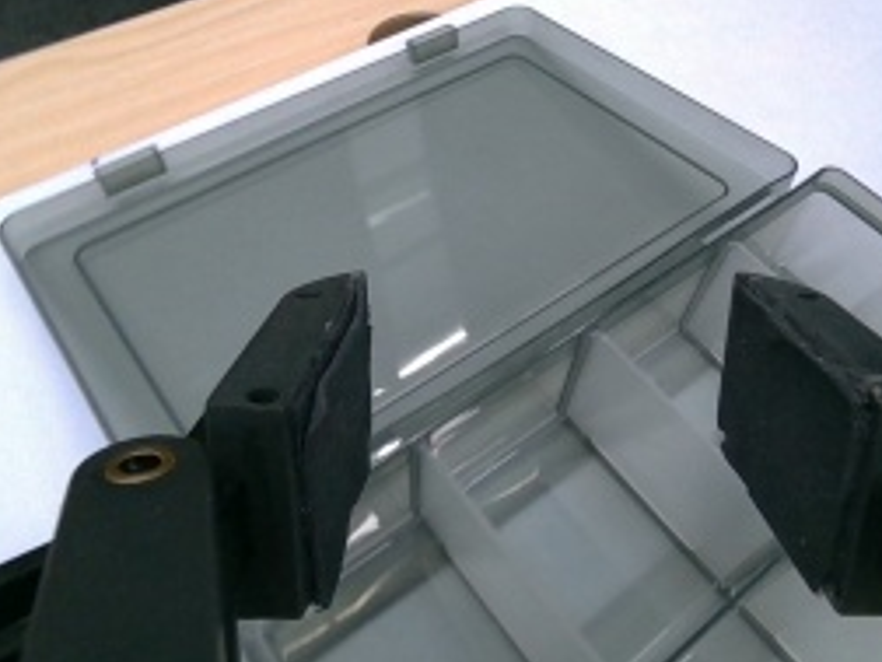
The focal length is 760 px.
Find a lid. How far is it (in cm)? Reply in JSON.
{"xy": [491, 169], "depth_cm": 26.0}
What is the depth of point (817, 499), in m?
0.065
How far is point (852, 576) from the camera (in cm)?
6.1
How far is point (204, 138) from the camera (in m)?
0.257
